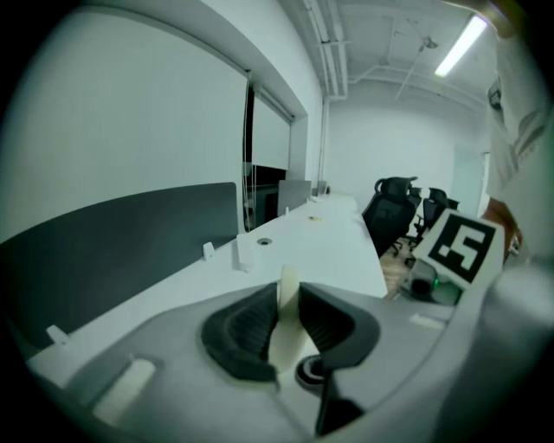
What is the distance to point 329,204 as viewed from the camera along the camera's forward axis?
144.8 centimetres

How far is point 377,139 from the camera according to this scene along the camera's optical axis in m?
1.946

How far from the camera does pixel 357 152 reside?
7.152 feet

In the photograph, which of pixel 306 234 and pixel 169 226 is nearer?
pixel 169 226

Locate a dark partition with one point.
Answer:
(112, 252)

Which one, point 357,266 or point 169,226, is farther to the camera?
point 357,266

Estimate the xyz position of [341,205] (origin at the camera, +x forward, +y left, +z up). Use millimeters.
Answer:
(1460, -713, 183)

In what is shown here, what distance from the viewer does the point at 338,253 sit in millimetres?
507

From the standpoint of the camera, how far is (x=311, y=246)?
21.85 inches

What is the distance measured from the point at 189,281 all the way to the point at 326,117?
2953 millimetres

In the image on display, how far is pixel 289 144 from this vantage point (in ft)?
4.590

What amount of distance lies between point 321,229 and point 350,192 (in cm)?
218.3

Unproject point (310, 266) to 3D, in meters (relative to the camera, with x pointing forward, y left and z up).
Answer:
(0.423, -0.099, -0.156)

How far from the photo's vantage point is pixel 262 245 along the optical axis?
0.542m

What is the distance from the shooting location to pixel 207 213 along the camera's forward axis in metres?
0.400

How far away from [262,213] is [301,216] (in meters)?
0.425

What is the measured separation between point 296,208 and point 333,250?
2.264 feet

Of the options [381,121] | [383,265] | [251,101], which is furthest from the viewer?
[381,121]
